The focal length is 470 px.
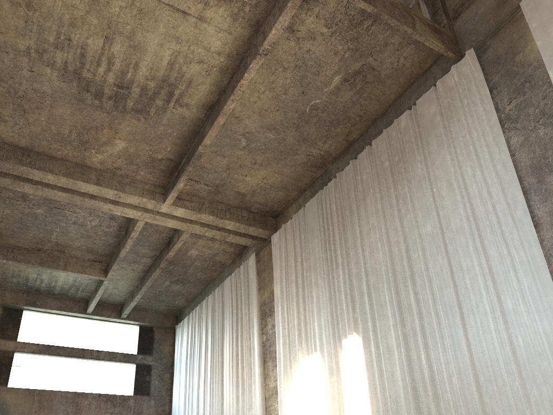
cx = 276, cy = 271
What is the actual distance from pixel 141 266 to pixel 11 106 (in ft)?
25.9

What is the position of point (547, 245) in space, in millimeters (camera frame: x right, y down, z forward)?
(4032, -388, 7052)

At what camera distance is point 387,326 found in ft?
31.1

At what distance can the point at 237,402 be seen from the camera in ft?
47.9

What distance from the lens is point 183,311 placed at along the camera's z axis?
21428 mm

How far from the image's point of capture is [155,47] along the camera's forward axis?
939 cm

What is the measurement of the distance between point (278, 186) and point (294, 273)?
8.52 feet

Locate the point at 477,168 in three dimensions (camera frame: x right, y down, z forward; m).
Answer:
(3.49, -1.79, 8.23)

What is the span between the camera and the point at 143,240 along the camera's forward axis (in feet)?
52.3

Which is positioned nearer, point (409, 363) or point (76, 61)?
point (409, 363)

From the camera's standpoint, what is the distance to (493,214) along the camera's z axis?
777cm

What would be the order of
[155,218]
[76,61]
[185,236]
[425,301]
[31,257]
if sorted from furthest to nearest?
1. [31,257]
2. [185,236]
3. [155,218]
4. [76,61]
5. [425,301]

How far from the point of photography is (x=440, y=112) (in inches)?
368

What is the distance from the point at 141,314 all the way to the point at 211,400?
6736mm

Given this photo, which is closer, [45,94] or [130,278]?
[45,94]

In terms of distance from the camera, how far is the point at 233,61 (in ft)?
32.0

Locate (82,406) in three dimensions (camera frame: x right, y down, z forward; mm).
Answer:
(-7678, 5332, 18770)

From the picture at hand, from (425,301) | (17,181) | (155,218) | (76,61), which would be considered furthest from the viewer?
(155,218)

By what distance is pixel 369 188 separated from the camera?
10866mm

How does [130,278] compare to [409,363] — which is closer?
[409,363]

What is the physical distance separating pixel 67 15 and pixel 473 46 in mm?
7641

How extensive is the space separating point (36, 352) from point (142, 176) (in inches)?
395

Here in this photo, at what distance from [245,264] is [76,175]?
237 inches
